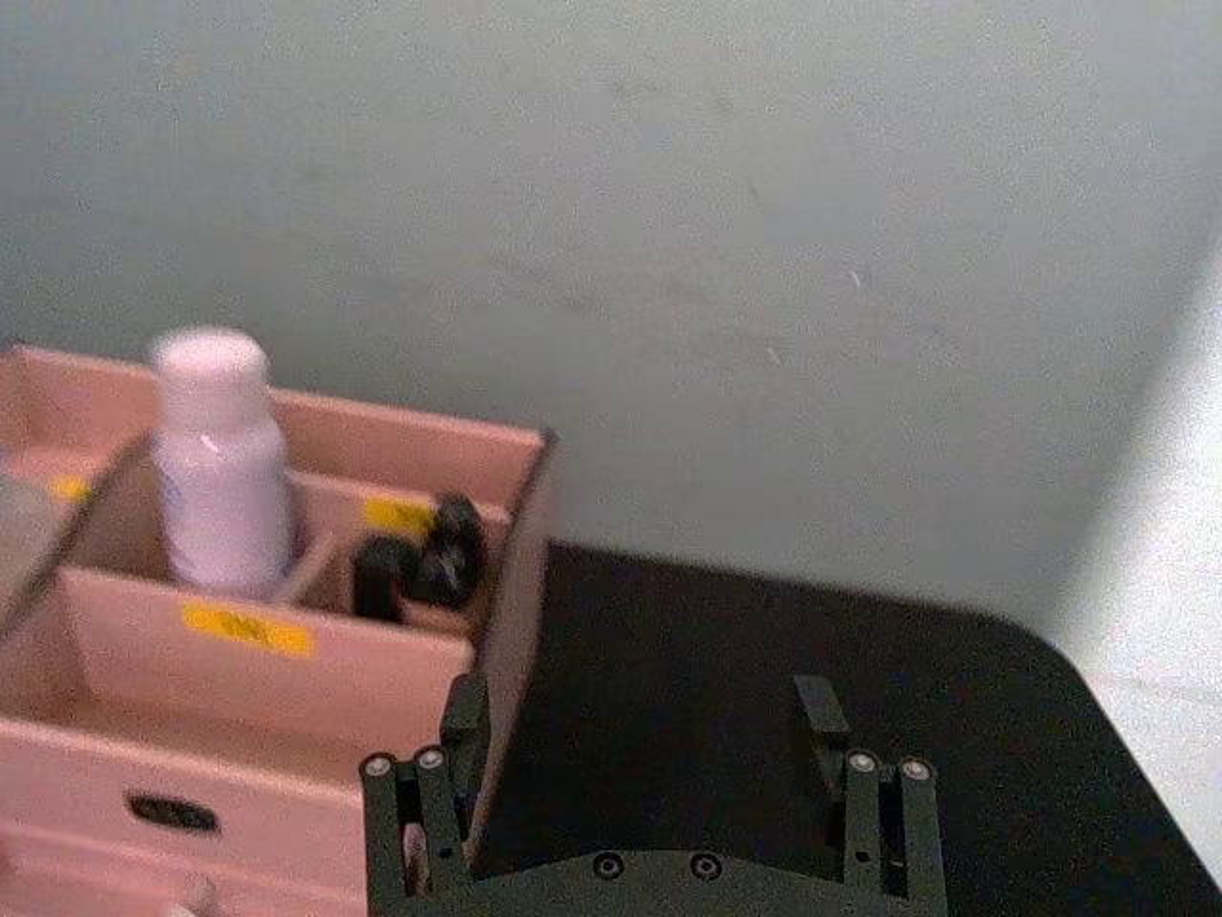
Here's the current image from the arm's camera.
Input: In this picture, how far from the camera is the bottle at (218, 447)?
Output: 26.2cm
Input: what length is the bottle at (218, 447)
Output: 10.1cm
